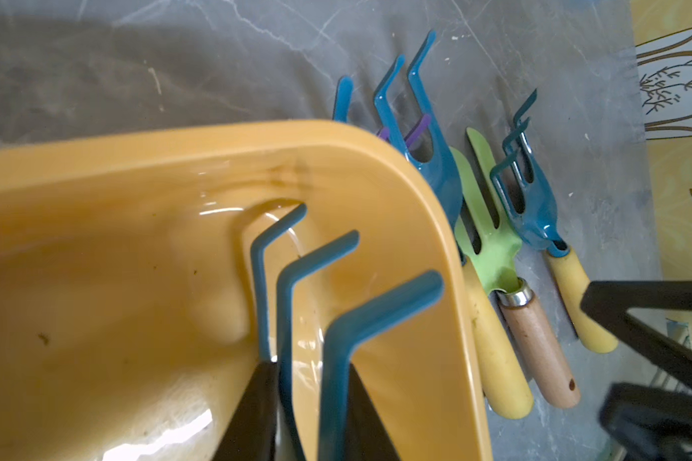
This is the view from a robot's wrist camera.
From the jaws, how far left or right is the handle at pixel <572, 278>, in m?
right: 0.214
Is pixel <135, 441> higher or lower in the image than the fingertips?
lower
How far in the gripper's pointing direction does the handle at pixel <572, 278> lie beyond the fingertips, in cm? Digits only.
14.3
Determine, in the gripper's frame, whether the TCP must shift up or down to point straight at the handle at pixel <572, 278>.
down
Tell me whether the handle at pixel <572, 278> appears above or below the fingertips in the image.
above
